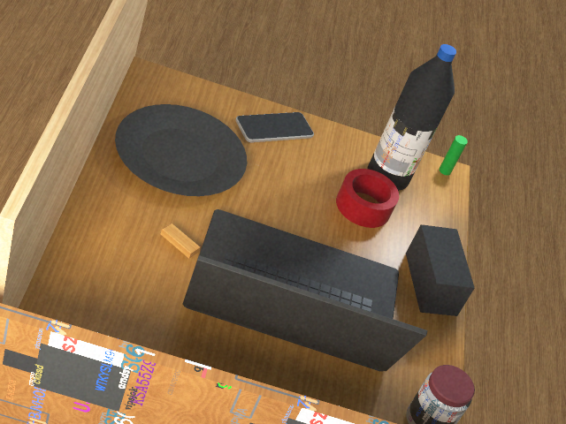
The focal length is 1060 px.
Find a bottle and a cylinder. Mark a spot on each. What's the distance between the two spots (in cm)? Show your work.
Bottle: pixel (415, 118), depth ≈ 192.1 cm
Cylinder: pixel (453, 155), depth ≈ 208.7 cm
Difference in the image plane ≈ 11.2 cm
Depth difference = 208.7 − 192.1 = 16.6 cm
Straight-line distance = √(difference in the image plane² + depth difference²) = √(11.2² + 16.6²) = 20.0 cm
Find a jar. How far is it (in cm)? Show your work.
Pixel: (441, 397)
Edge pixels: (421, 387), (463, 414)
Span in the image = √((463 − 421)² + (414 − 387)²) = 50 px
Physical span ≈ 7.3 cm
Distance from the camera = focal length × physical span ÷ span in the image = 1060 × 7.3 ÷ 50 = 154.8 cm
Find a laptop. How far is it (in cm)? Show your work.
Pixel: (296, 305)
Edge pixels: (198, 257), (426, 333)
Span in the image = √((426 − 198)² + (333 − 257)²) = 240 px
Physical span ≈ 34.4 cm
Distance from the camera = focal length × physical span ÷ span in the image = 1060 × 34.4 ÷ 240 = 151.9 cm
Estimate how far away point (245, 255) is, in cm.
179.2
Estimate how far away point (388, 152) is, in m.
1.99
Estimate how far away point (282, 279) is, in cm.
177.6
